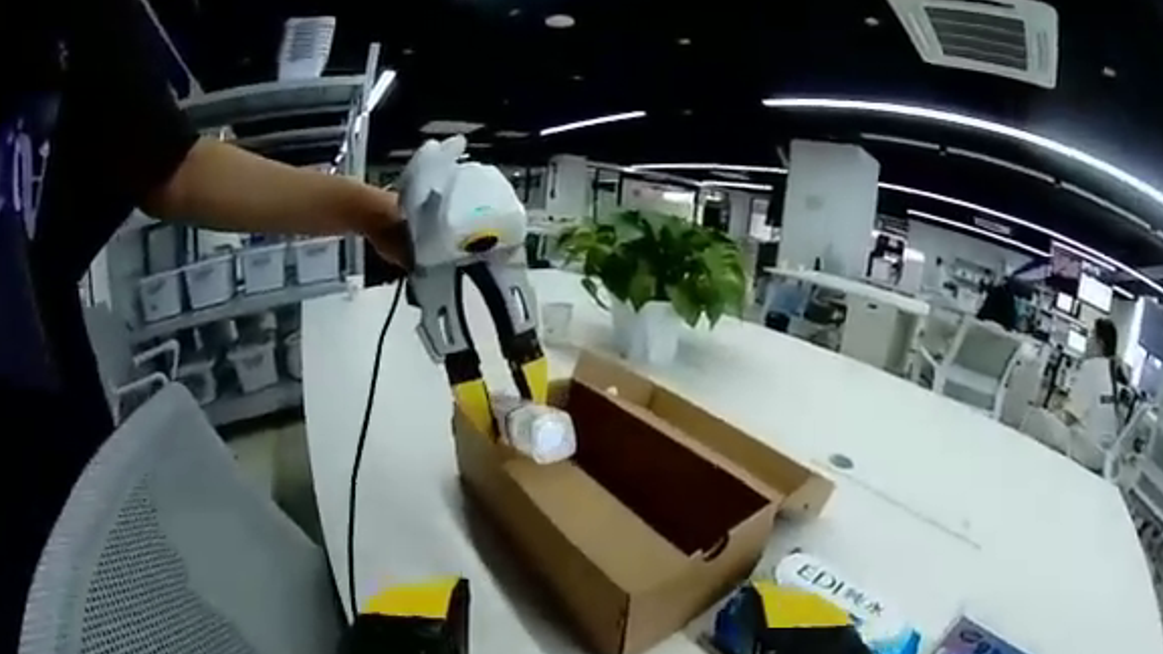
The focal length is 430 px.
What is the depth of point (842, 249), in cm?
449.9
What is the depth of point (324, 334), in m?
0.898
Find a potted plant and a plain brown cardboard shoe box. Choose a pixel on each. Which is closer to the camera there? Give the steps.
Potted plant: at (671, 271), depth ≈ 74.5 cm
Plain brown cardboard shoe box: at (639, 529), depth ≈ 39.7 cm
Compare the depths: 39.7 < 74.5
Answer: plain brown cardboard shoe box
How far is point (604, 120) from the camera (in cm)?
484.7
